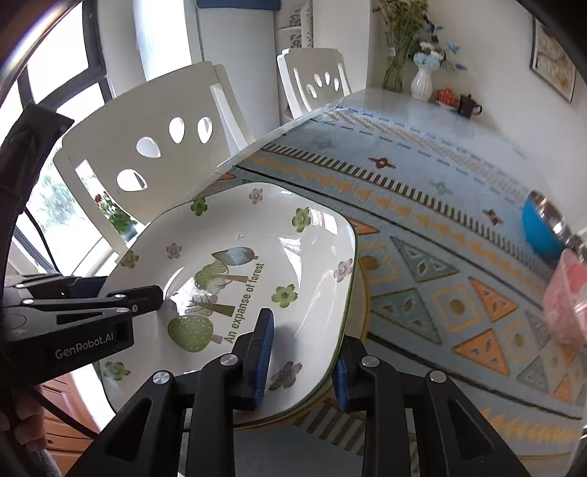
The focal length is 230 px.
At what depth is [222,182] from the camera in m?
0.26

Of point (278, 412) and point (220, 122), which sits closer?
point (278, 412)

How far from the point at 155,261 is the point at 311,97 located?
0.57m

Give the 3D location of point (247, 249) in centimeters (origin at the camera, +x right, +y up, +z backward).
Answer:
(-4.0, 0.8, -18.1)

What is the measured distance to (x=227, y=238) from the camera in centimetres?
18.9

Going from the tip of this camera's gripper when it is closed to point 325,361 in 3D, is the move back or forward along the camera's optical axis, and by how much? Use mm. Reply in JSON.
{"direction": "back", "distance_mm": 41}

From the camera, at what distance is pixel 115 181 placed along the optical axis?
243mm

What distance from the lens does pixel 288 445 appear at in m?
0.11

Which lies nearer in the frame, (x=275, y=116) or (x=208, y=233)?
(x=208, y=233)

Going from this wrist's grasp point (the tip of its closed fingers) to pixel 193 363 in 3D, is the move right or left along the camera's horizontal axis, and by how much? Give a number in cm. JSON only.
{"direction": "left", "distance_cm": 7.1}

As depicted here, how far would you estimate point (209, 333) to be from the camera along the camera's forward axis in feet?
0.47

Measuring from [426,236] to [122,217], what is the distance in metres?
0.41

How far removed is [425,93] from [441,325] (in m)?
0.89

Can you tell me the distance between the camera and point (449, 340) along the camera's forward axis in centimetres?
14.1

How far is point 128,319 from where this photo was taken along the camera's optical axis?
3.37 inches

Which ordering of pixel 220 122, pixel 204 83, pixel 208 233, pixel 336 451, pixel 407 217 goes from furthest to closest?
pixel 220 122 > pixel 204 83 > pixel 407 217 > pixel 208 233 > pixel 336 451

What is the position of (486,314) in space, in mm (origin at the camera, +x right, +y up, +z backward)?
(176, -51, -149)

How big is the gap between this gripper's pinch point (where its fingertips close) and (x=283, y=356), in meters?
0.02

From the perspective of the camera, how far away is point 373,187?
0.818ft

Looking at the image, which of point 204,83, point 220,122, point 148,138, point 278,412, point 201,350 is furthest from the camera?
point 220,122

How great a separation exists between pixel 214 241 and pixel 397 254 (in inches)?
6.46

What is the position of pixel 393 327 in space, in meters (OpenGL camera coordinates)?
(0.072, -0.051, -0.153)

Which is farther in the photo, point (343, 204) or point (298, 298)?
point (343, 204)

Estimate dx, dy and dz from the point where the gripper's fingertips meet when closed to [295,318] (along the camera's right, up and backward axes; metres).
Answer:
(-0.002, 0.000, -0.008)

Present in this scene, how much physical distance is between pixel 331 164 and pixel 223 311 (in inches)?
8.96

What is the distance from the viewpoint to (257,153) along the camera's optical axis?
0.30 m

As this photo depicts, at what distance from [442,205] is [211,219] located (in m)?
0.26
